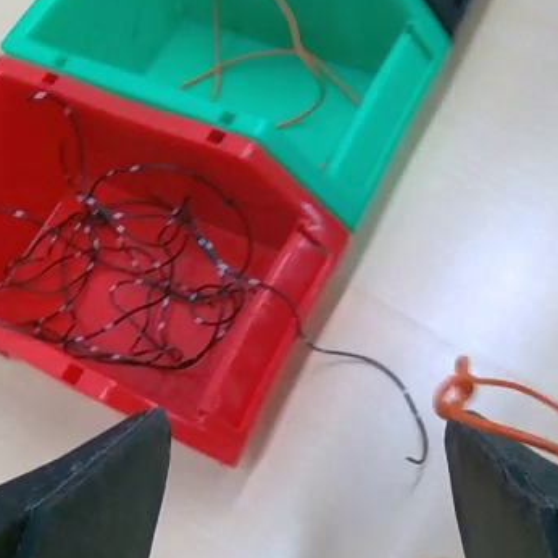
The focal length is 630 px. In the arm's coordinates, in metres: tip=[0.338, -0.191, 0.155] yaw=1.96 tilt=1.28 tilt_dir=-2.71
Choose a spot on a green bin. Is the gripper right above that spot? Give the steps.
Green bin: at (123, 24)
Going straight down, the gripper lands at: (361, 507)
Error right in the image ≈ -0.117 m
Error up in the image ≈ 0.249 m
Image right, in the arm's axes = (cos(yaw), sin(yaw)) = (cos(1.96), sin(1.96)) = (-0.379, 0.925)
Image up, in the arm's axes = (-sin(yaw), cos(yaw)) = (-0.925, -0.379)
Move = error right × image right + error up × image up = -0.117 × (-0.379, 0.925) + 0.249 × (-0.925, -0.379) = (-0.186, -0.203) m
Target = tip + move = (0.338, -0.191) + (-0.186, -0.203) = (0.152, -0.394) m
Distance to move = √((-0.186)² + (-0.203)²) = 0.275 m
Lined up (within 0.02 m)? 0.275 ≥ 0.02, so no
